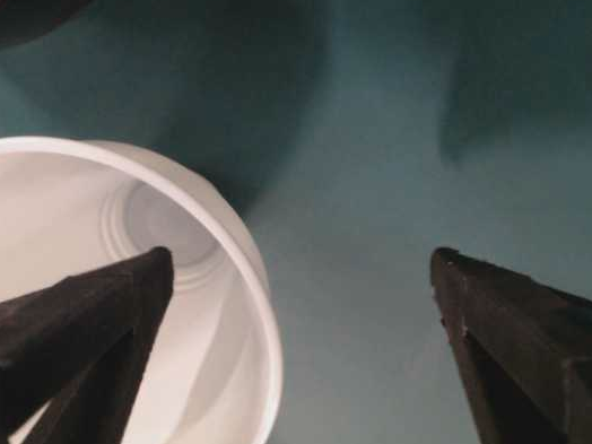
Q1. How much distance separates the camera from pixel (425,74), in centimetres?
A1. 18.8 cm

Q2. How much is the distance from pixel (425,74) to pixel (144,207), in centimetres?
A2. 8.7 cm

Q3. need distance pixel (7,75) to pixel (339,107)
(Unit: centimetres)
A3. 9.1 cm

